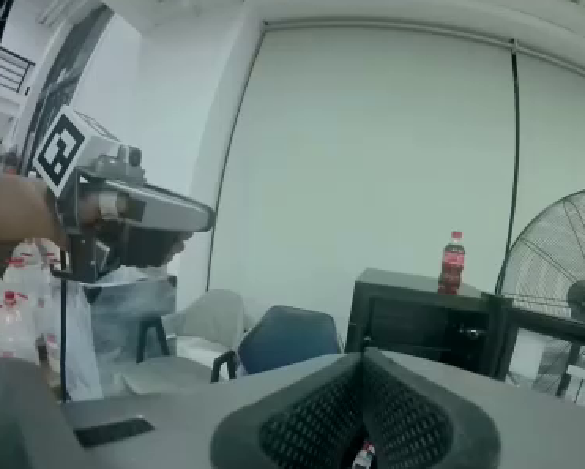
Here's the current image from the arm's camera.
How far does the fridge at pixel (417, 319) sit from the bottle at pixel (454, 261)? Around 19.6 centimetres, point to point.
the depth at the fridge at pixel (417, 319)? The camera is 56.9 centimetres from the fridge at pixel (417, 319).
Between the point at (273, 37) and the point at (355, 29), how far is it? Around 58.7 centimetres.
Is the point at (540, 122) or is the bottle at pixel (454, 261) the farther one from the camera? That's the point at (540, 122).
